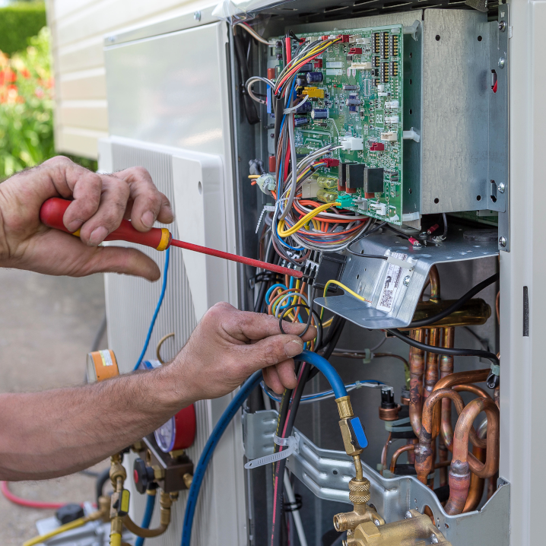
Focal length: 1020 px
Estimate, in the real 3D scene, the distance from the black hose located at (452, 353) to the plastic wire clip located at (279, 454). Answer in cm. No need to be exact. 28 cm
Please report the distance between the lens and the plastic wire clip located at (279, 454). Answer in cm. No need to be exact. 136 cm
